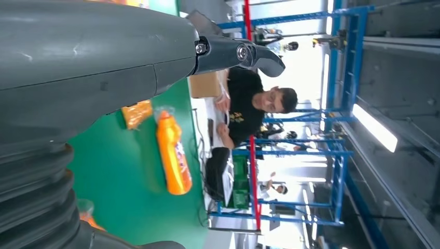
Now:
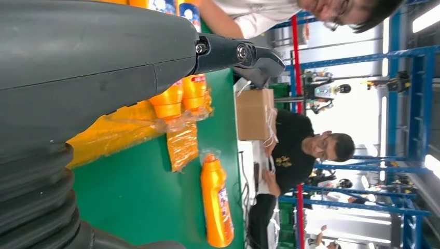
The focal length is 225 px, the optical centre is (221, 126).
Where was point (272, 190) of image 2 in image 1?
[226, 143]
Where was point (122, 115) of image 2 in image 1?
hidden
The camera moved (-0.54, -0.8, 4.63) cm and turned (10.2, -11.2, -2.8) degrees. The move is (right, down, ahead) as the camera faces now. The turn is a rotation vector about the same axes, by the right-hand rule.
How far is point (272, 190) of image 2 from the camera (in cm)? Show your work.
Match in image 1: (226, 143)
Lens distortion: small
With the camera's turn undone = (226, 143) rotated by (-10.2, 11.2, 2.8) degrees = (270, 187)
Disparity in y = 187 − 190 = -3 px, too small to triangulate
Depth by eye ≈ 140.6 cm
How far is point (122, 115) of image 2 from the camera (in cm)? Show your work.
Match in image 1: hidden, so can't triangulate
Depth by eye ≈ 41.4 cm
